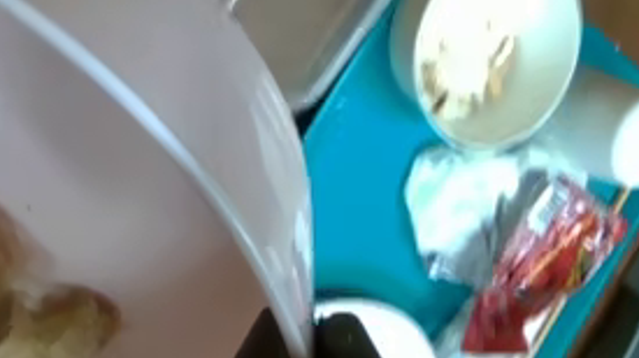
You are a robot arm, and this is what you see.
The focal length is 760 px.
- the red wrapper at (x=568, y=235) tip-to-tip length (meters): 0.127
